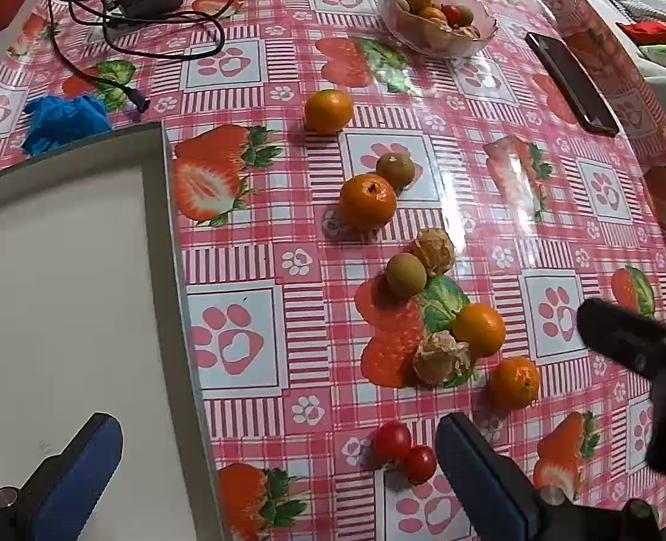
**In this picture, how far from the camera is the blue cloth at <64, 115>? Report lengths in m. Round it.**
0.23 m

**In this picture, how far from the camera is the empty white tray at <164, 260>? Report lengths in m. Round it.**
0.23 m

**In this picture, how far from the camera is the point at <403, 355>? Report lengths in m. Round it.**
0.24 m

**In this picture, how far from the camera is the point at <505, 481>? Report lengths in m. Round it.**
0.07 m

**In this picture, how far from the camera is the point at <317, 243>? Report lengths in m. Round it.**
0.25 m

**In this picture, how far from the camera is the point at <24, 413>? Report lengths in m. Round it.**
0.18 m

